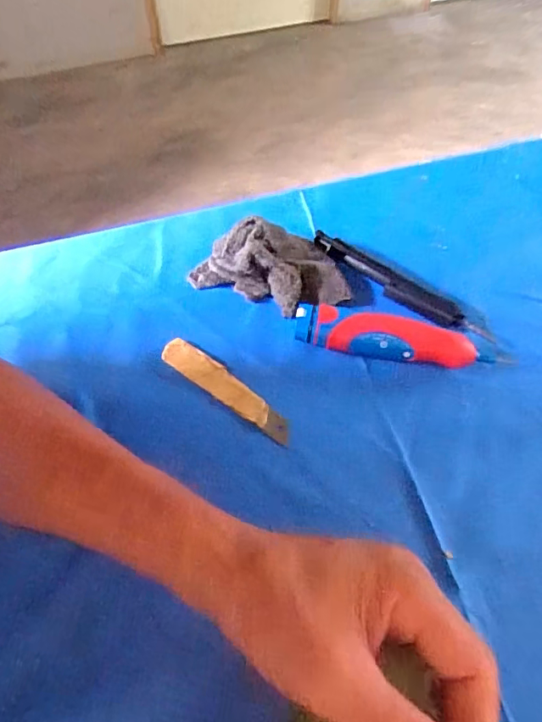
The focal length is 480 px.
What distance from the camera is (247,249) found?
38.3 cm

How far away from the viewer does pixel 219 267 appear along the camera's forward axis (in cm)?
39.8

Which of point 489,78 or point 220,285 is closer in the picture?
point 220,285

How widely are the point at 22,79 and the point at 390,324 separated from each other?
86.55 inches

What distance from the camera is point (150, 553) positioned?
24.2 centimetres

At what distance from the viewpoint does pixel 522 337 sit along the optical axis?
1.229ft

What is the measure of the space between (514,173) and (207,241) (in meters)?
0.310

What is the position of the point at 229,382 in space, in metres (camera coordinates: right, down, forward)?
(-0.031, 0.016, 0.354)

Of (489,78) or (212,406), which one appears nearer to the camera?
(212,406)

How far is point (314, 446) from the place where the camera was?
0.329 metres

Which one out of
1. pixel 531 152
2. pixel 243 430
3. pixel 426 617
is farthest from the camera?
pixel 531 152

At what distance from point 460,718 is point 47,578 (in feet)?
0.742

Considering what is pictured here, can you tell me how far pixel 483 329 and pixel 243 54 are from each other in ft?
5.801

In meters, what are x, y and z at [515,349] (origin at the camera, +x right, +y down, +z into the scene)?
(0.182, -0.009, 0.369)

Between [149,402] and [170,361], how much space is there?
3.5 cm

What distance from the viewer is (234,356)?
1.209 ft

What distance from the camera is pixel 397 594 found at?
206 millimetres

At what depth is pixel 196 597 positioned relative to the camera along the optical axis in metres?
0.232

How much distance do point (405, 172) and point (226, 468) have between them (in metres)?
0.351

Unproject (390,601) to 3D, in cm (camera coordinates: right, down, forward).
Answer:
(5.0, 10.0, 20.6)

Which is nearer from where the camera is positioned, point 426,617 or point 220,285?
point 426,617

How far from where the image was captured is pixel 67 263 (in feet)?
1.440

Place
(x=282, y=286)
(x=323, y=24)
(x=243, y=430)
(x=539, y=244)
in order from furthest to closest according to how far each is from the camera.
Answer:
(x=323, y=24) > (x=539, y=244) > (x=282, y=286) > (x=243, y=430)
